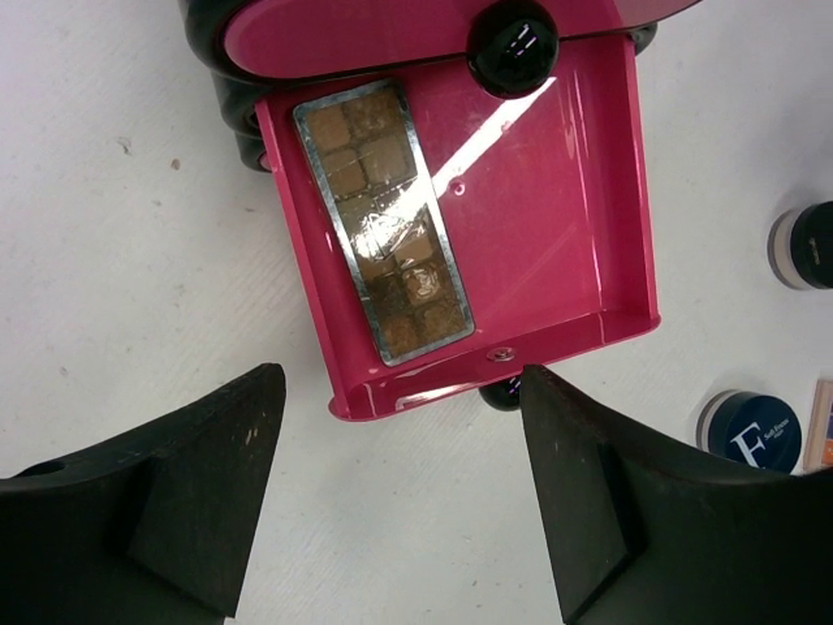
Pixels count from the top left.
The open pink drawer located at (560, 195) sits 0.16 meters from the gripper's fingertips.
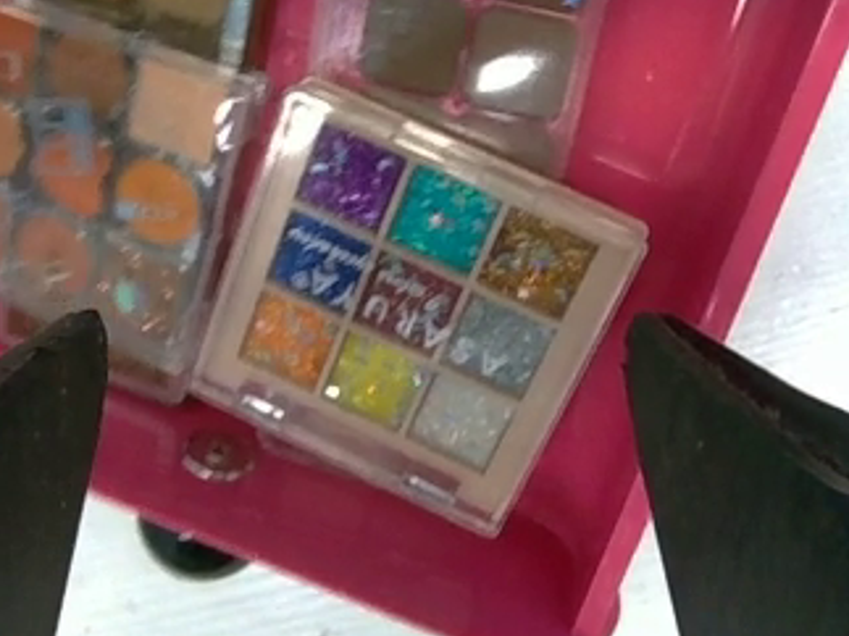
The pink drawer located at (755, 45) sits 0.09 meters from the gripper's fingertips.
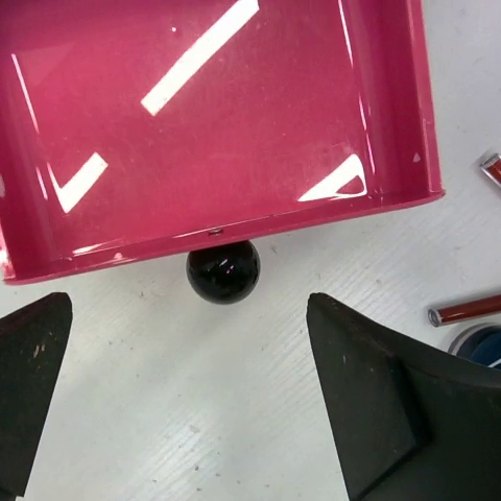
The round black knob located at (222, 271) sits 0.04 meters from the gripper's fingertips.
